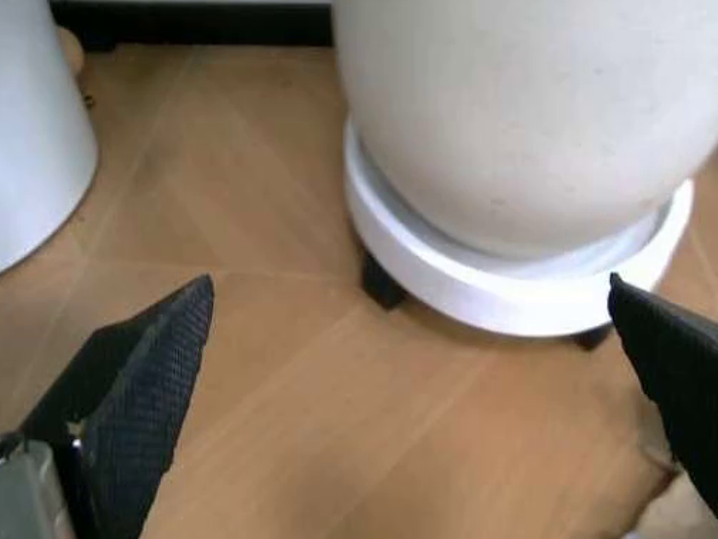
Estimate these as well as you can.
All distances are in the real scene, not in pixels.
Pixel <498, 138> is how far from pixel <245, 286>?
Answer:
Roughly 34.6cm
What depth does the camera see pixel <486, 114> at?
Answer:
Roughly 33.5cm
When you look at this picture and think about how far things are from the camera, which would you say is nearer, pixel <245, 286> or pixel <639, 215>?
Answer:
Pixel <639, 215>
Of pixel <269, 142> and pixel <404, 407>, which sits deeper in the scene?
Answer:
Pixel <269, 142>
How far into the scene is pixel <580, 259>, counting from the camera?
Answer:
Roughly 42.9cm
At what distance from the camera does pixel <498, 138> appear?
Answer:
Roughly 34.1cm
